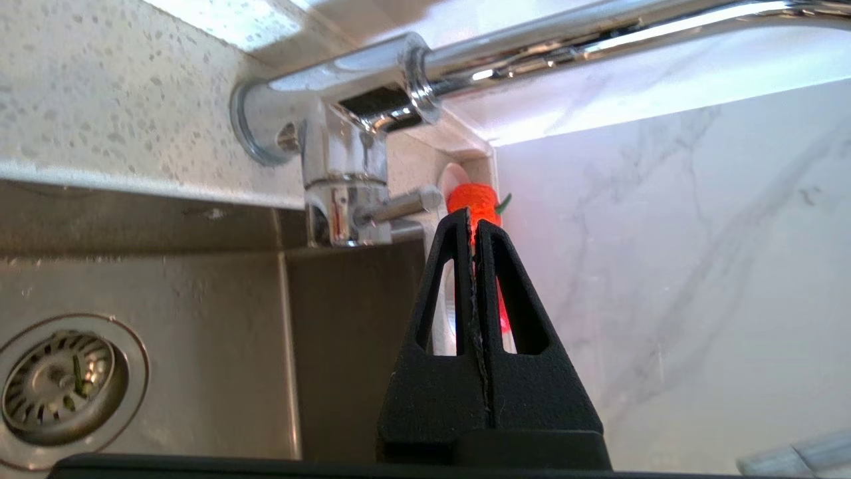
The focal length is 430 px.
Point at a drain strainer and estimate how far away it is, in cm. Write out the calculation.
Position in the image: (66, 384)
Edges: (32, 349), (96, 427)
Size in the image = sqrt((96 - 32)^2 + (427 - 349)^2) = 101 px
Physical size: about 8.4 cm
Depth = focal length * physical size / size in the image = 430 * 8.4 / 101 = 35.8 cm
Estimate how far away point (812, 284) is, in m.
0.451
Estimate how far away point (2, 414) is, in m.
0.308
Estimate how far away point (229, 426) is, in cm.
48.3
